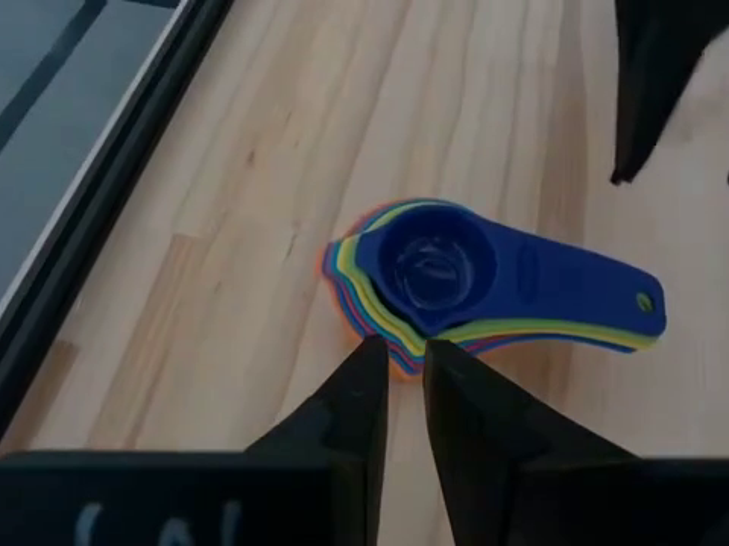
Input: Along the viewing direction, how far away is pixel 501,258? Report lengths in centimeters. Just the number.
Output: 20.2
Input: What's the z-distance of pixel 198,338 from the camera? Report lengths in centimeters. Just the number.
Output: 26.4
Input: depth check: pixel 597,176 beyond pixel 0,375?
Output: yes
